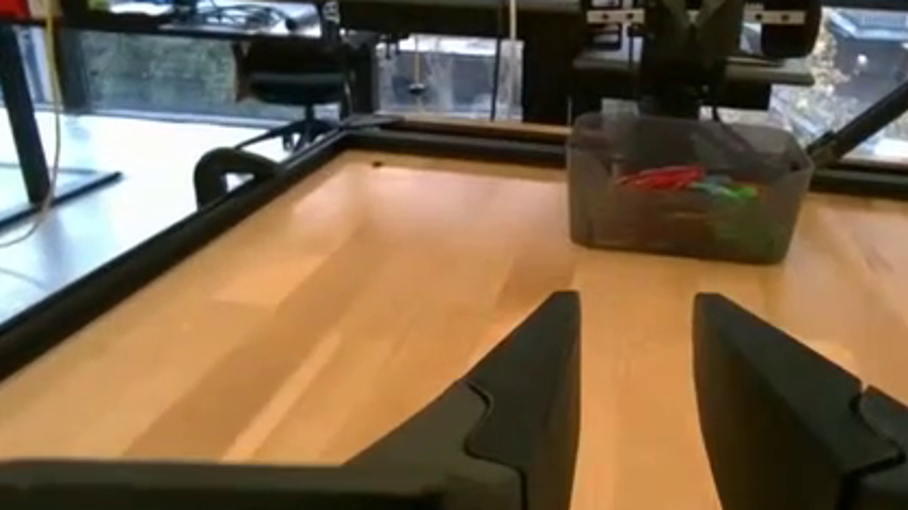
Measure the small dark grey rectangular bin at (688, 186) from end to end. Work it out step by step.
Physical size ≈ 18.1 cm
Opposite edges: (570, 176), (800, 198)
Apparent size = √((800 - 570)² + (198 - 176)²) = 231 px
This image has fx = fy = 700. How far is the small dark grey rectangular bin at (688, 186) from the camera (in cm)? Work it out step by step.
Depth = focal length × physical size / apparent size = 700 × 18.1 / 231 = 54.8 cm
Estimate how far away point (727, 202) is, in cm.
54.9
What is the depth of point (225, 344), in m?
0.417
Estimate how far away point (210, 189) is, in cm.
64.5
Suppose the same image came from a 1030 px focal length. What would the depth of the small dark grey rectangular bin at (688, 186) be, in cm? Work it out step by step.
Depth = focal length × physical size / apparent size = 1030 × 18.1 / 231 = 80.7 cm
